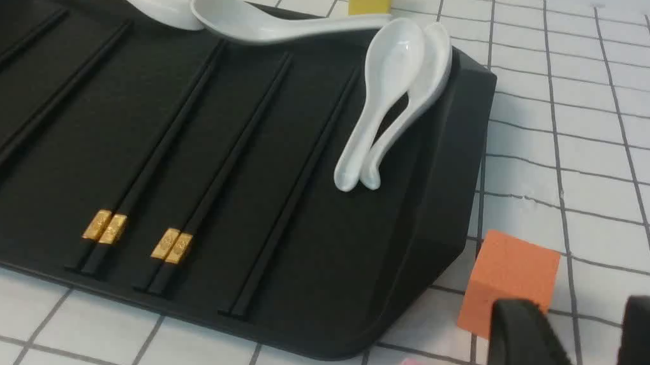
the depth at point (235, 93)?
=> 0.430 metres
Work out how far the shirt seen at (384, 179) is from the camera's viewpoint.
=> I'd need a view that shows the shirt, and this one doesn't.
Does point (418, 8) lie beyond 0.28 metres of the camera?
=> yes
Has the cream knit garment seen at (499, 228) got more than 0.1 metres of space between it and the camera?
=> I can't find the cream knit garment in this picture.
